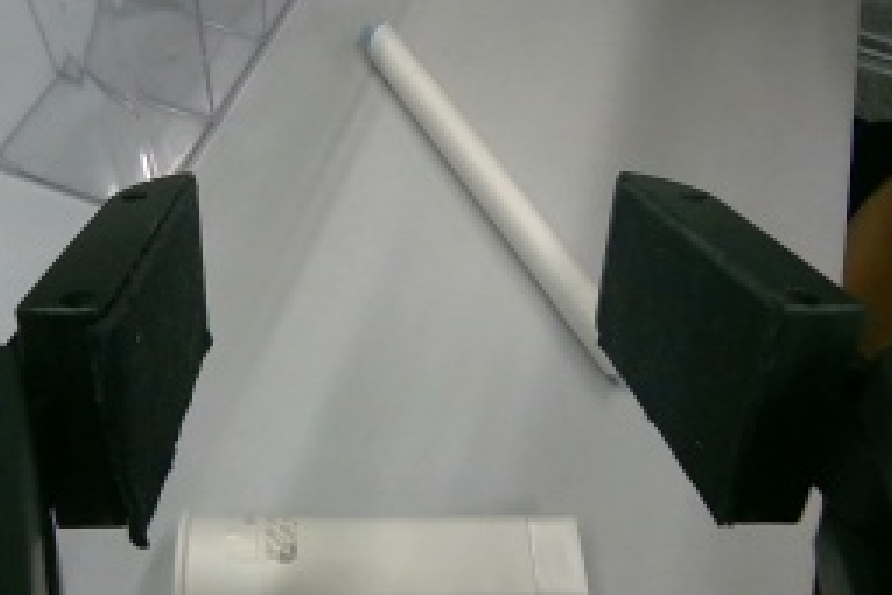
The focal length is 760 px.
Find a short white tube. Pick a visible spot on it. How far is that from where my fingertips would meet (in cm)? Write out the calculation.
Where the fingertips would meet: pixel (420, 280), depth ≈ 11.2 cm
Short white tube: pixel (274, 572), depth ≈ 16.0 cm
Ahead = object depth − fingertip depth = 16.0 − 11.2 = 4.8 cm
Right of the fingertips ≈ -2.6 cm
Down from the fingertips ≈ 6.2 cm
Straight-line distance = √(ahead² + right² + down²) = √(4.8² + (-2.6)² + 6.2²) = 8.3 cm
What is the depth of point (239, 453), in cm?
19.5
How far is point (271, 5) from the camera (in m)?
0.265
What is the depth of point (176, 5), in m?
0.198
